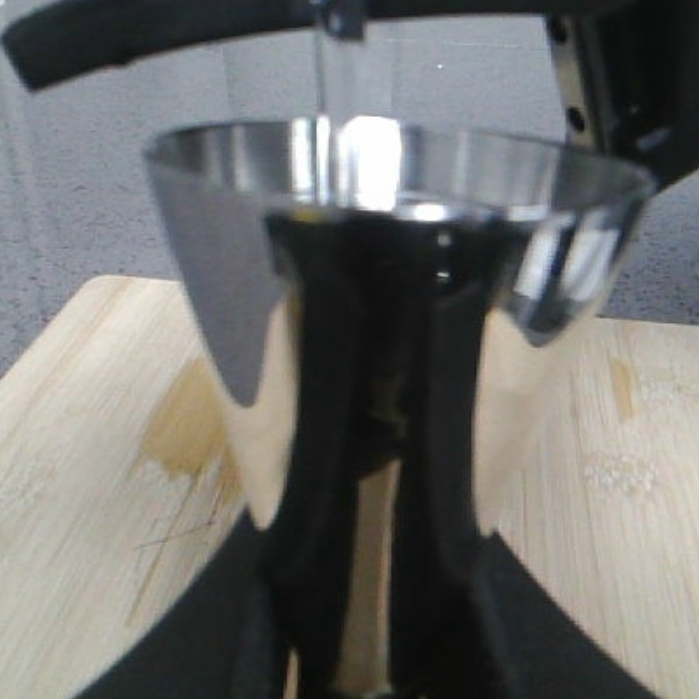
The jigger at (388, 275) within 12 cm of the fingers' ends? Yes
